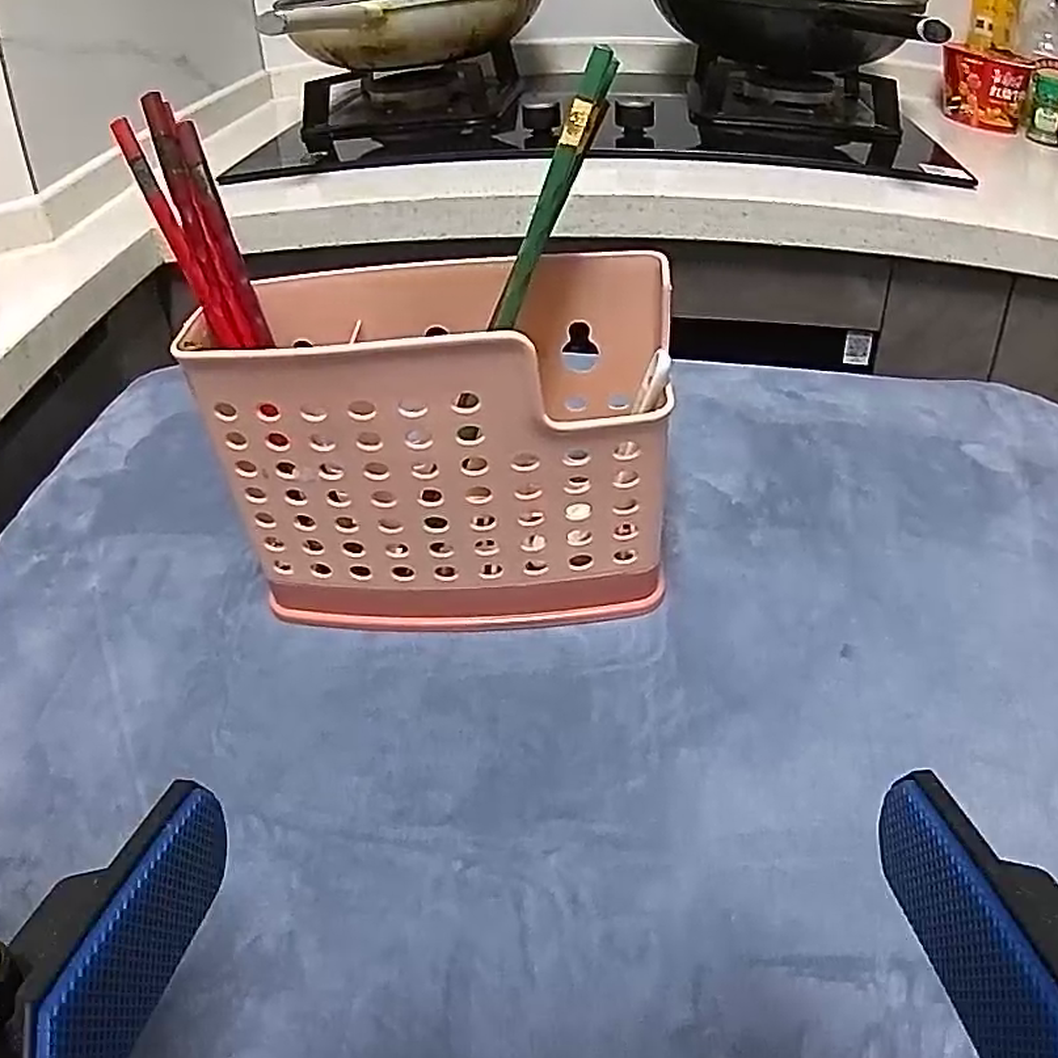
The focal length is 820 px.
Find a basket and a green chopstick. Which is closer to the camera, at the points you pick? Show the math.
Basket: pixel (435, 471), depth: about 30.3 cm
Green chopstick: pixel (589, 104), depth: about 24.8 cm
Comparison: 24.8 < 30.3
Closer: green chopstick
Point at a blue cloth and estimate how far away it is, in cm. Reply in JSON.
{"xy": [552, 1045], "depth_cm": 23.3}
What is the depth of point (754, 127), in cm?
74.6
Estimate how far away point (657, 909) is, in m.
0.266
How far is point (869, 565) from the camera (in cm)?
37.8
